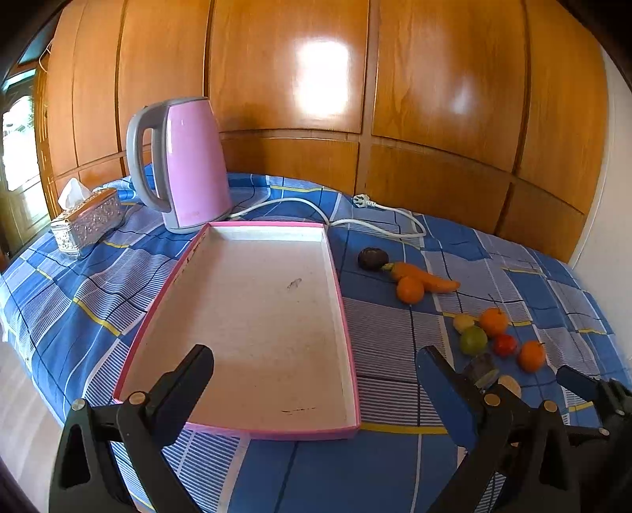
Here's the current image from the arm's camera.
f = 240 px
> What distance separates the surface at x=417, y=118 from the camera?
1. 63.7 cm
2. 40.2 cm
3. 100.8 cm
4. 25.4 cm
2.
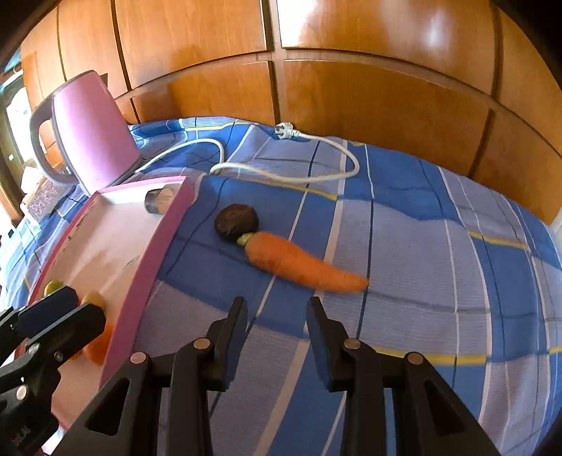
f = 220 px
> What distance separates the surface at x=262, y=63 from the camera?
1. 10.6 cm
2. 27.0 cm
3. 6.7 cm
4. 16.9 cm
2.
